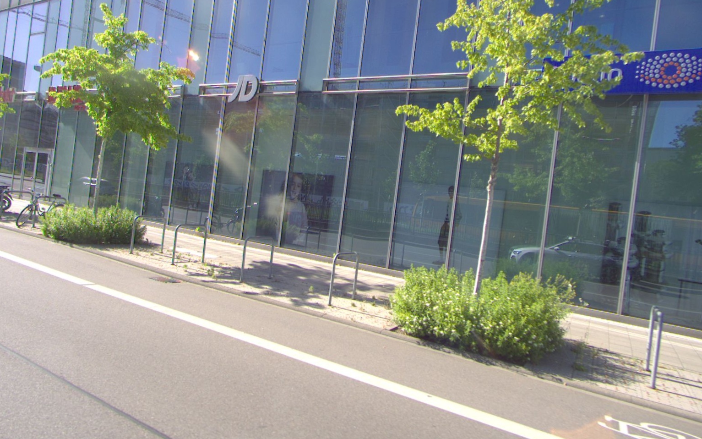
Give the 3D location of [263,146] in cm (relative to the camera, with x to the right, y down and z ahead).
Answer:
(-299, -239, 1518)

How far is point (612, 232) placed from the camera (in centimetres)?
927

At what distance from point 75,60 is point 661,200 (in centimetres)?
1301

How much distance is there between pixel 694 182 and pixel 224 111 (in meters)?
12.4

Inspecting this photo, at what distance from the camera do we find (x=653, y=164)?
896 centimetres

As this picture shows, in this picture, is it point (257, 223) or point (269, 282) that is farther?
point (257, 223)

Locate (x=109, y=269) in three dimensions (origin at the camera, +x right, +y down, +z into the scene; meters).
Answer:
(-4.58, 0.91, 8.38)

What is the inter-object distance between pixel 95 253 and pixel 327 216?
86.4ft

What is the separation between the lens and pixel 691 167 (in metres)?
8.72

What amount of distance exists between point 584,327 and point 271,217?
953cm

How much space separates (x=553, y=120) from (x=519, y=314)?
250 centimetres

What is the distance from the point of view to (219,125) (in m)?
14.4

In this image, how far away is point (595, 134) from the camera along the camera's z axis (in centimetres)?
951

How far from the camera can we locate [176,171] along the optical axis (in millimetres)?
15587

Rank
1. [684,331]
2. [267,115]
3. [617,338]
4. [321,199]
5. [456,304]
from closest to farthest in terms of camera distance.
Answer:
[456,304] → [617,338] → [684,331] → [267,115] → [321,199]

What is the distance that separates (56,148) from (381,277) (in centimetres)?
1663

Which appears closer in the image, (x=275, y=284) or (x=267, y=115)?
(x=275, y=284)

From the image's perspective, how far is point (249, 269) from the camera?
10.3 metres

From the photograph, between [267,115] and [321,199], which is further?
[321,199]

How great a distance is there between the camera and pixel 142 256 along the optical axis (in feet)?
33.6

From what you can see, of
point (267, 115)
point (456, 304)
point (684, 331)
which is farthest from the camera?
point (267, 115)

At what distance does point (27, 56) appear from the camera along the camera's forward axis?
21011 mm

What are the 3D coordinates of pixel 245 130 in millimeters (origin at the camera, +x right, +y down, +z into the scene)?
(-4069, -3260, 17105)
